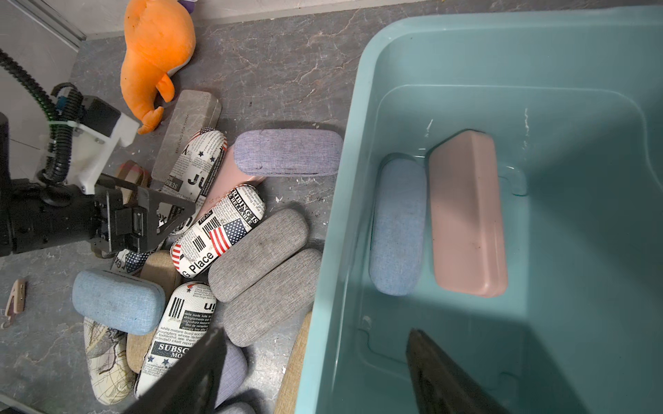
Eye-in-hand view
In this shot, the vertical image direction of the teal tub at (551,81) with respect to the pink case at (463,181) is up.
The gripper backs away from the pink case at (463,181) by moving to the left.
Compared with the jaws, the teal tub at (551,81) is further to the right in the image.
